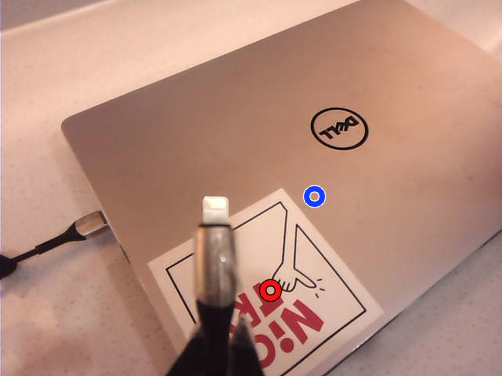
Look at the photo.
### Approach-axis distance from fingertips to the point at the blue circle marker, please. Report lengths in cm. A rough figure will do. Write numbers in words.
Thirteen centimetres

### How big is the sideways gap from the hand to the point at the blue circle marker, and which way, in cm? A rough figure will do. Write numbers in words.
Right four centimetres

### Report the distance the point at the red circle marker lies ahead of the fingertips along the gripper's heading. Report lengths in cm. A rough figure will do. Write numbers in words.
Seven centimetres

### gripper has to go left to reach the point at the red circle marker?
No

